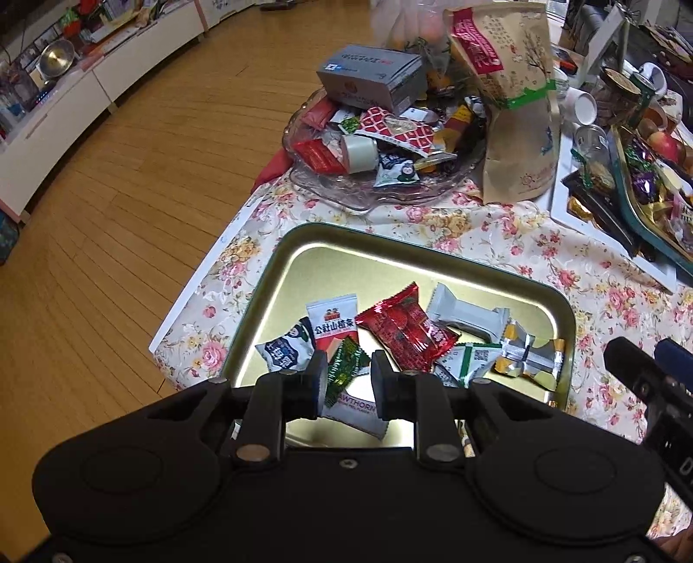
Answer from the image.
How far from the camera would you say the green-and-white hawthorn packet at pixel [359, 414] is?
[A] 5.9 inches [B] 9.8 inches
B
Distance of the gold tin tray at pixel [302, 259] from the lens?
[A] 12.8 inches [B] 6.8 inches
A
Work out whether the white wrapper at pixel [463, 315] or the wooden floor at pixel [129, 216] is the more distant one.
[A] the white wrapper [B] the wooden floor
B
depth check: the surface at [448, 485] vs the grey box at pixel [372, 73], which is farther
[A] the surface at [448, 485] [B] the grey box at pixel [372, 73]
B
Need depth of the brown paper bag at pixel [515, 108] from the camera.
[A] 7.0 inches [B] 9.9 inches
B
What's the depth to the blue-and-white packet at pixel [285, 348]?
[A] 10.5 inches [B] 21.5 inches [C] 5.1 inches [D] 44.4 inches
A
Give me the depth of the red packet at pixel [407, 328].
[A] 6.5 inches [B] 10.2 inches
B
